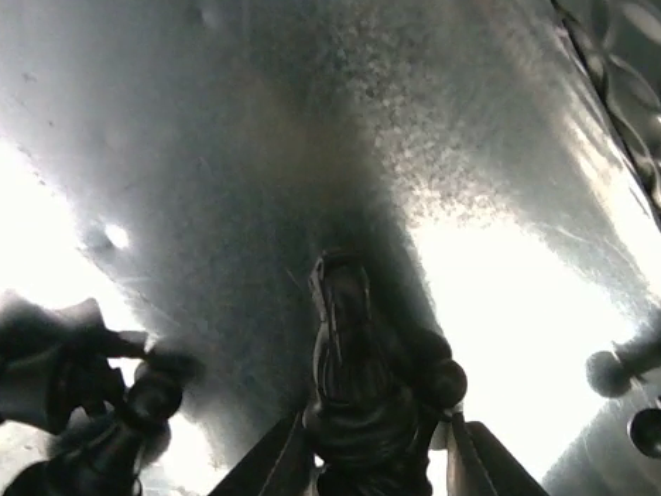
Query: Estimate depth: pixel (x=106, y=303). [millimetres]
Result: 89 mm
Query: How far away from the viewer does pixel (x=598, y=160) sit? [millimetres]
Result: 83 mm
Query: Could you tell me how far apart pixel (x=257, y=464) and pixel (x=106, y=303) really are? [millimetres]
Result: 35 mm
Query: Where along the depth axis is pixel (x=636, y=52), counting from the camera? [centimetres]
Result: 6.4 cm
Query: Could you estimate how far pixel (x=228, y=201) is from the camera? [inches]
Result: 3.3 in
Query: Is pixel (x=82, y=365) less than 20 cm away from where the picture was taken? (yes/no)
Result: yes
